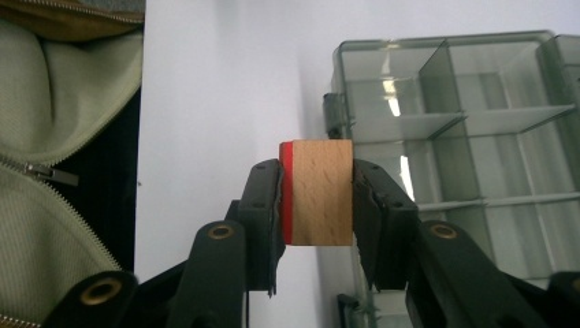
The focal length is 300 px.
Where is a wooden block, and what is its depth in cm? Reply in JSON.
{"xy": [315, 160], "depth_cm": 8.7}
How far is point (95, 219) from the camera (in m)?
0.210
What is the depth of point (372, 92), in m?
0.210
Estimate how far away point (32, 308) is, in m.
0.171
